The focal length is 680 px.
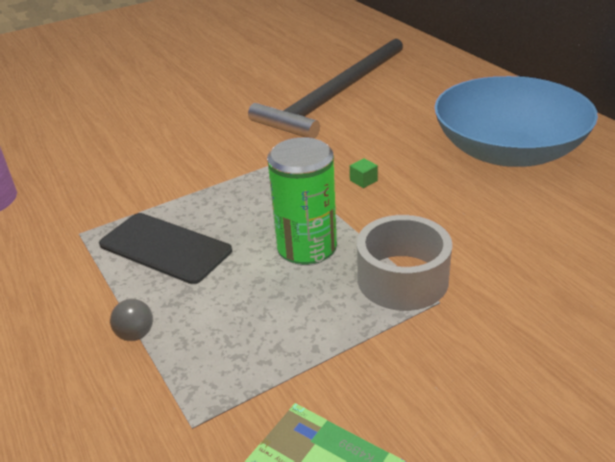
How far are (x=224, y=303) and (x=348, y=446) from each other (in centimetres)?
21.8

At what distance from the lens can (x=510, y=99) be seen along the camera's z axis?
0.939m

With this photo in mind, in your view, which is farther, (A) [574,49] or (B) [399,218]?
(A) [574,49]

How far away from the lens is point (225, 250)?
2.407ft

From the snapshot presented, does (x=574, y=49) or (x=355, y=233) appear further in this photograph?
(x=574, y=49)

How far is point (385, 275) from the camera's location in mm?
635

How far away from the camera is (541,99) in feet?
3.029

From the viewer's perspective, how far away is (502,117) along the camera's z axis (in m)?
0.936

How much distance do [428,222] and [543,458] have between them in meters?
0.255

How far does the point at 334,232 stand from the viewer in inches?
28.10

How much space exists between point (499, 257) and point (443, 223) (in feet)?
0.264

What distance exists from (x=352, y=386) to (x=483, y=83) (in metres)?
0.529

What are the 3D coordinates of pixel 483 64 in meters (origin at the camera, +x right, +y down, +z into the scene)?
(0.290, -0.272, 1.111)

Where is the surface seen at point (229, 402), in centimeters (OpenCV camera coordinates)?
(-6.7, 14.6, 57.7)

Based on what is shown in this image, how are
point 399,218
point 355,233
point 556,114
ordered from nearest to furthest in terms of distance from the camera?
1. point 399,218
2. point 355,233
3. point 556,114

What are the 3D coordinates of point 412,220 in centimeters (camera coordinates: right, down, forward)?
(10.8, -1.0, 69.1)

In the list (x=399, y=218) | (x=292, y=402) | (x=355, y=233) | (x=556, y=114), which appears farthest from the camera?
(x=556, y=114)

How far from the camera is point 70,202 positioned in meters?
0.847

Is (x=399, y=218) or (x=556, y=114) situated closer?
(x=399, y=218)

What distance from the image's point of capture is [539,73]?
1028mm

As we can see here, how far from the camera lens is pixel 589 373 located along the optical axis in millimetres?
582

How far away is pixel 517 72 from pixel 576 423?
67.3 cm

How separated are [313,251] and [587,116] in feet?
1.361
